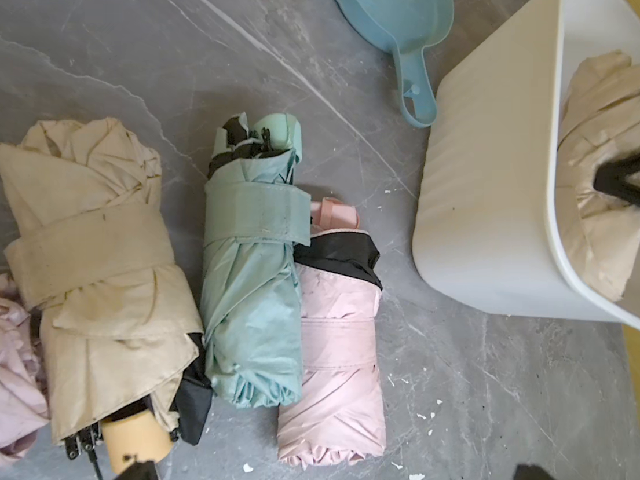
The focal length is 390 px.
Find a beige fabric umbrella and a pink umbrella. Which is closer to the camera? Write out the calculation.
Beige fabric umbrella: at (91, 259), depth ≈ 17.5 cm
Pink umbrella: at (331, 428), depth ≈ 23.3 cm
Compare the depths: 17.5 < 23.3
Closer to the camera: beige fabric umbrella
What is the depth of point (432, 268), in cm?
32.1
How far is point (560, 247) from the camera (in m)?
0.218
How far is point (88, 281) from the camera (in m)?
0.173
